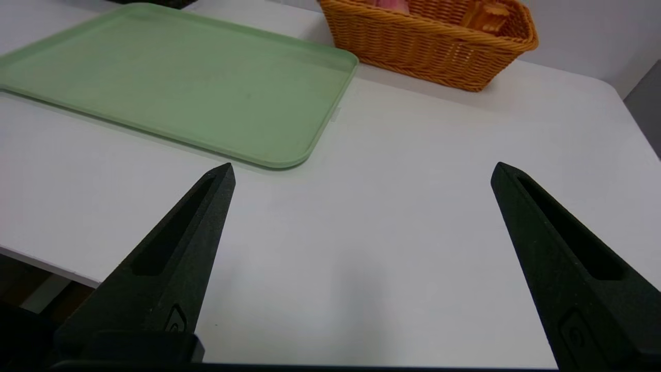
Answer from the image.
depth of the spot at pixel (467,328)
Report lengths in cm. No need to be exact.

About 24 centimetres.

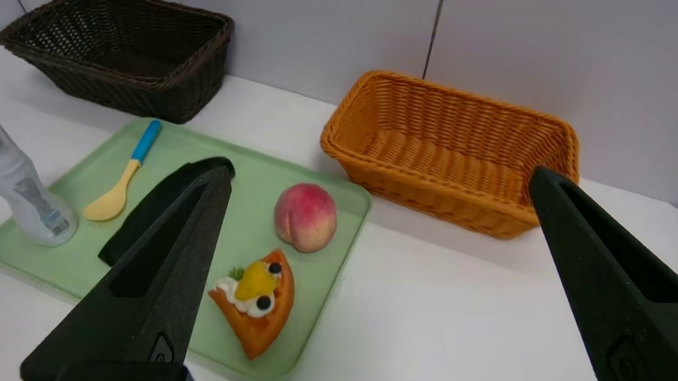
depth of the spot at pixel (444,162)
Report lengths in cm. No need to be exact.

About 55 centimetres.

